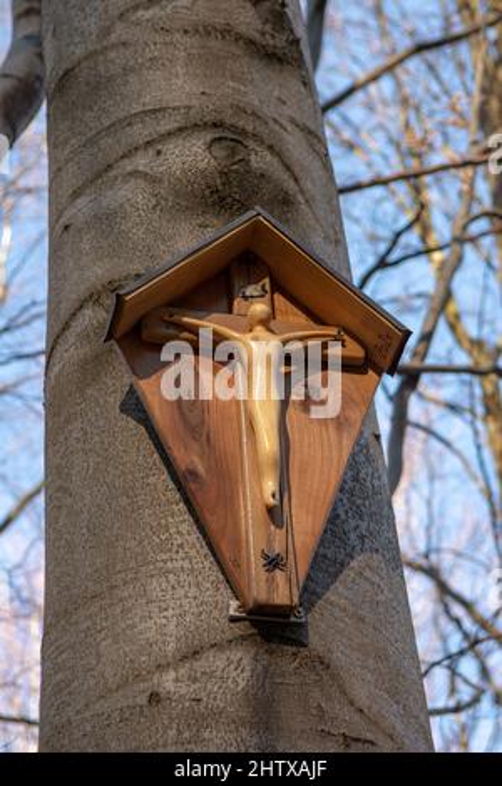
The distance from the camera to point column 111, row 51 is 2.15 metres.
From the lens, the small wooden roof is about 1.95 metres away.
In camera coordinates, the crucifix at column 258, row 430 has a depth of 1.78 metres.
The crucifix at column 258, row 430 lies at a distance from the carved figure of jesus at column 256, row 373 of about 0.08 metres.
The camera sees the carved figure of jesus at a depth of 1.84 metres.
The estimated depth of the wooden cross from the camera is 1.80 metres.
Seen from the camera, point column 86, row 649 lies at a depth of 1.68 metres.
